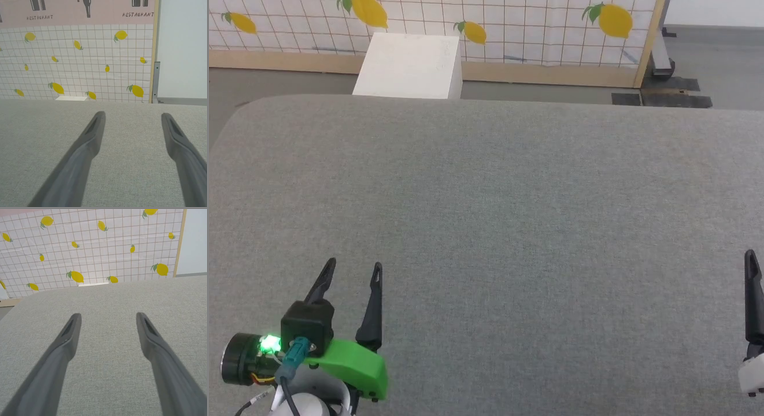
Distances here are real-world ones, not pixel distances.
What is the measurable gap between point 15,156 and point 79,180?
0.30 m

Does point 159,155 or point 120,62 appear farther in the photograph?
point 120,62

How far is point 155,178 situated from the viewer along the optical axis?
0.718 ft

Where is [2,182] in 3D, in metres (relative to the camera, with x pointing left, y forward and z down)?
(0.167, 0.259, 0.131)

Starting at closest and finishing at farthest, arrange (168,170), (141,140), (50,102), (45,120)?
(168,170)
(141,140)
(45,120)
(50,102)

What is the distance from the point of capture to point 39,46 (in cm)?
100.2

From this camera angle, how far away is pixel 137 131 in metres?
0.33

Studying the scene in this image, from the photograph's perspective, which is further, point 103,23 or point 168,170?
point 103,23

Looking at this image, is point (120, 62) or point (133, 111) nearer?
point (133, 111)

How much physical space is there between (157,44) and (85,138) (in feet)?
3.32

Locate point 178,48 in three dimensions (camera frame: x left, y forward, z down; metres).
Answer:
(-0.512, 0.892, -0.379)

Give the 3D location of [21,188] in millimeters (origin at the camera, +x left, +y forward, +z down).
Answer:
(129, 244, 135)

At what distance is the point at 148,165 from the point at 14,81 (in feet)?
4.11

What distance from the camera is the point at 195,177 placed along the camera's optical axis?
56 millimetres

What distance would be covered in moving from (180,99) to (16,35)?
1.26 meters

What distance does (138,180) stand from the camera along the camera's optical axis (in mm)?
221

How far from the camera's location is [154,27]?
76.4 cm

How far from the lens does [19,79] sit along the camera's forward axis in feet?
3.86

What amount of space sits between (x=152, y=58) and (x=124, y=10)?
310 millimetres

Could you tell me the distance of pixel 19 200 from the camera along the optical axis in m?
0.23

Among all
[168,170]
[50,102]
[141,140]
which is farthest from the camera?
[50,102]

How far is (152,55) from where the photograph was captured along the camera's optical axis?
0.83 metres

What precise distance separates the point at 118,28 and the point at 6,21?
2.361 ft
